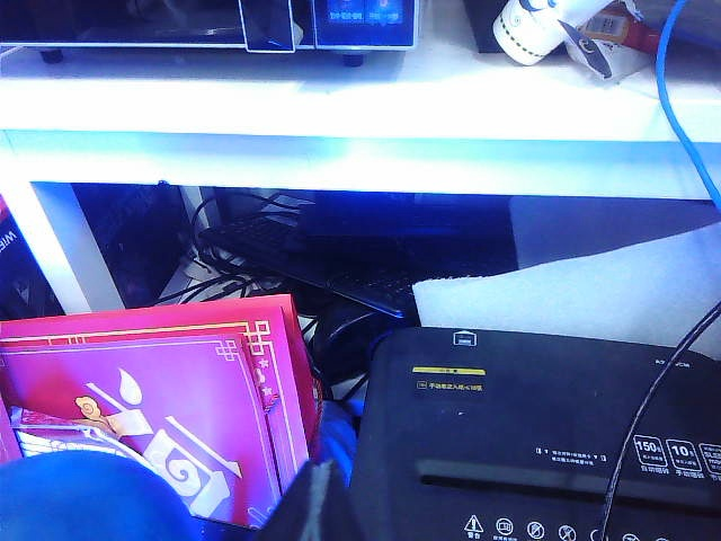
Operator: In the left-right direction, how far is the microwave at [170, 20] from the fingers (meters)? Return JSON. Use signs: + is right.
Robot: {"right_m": -0.162}
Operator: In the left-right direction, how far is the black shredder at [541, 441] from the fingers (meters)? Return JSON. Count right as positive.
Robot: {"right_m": 0.142}
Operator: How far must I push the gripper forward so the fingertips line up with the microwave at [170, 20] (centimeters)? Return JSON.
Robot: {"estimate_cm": 40.6}
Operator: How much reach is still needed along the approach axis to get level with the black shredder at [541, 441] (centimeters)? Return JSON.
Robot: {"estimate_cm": 21.6}
